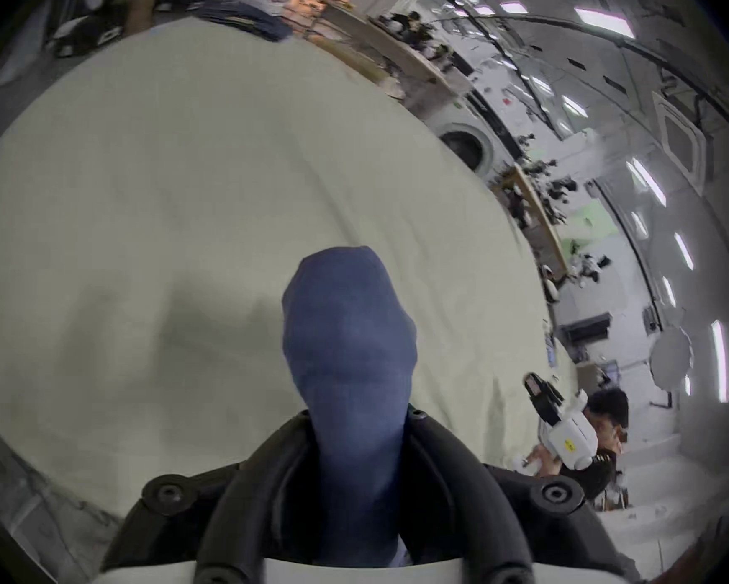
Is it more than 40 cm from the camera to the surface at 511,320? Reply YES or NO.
YES
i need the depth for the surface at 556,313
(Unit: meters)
3.967
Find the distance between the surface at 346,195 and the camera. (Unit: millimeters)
326
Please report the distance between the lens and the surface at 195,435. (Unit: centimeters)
13.6
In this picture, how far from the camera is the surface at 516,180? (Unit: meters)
1.300
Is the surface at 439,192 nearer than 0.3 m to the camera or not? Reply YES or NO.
NO
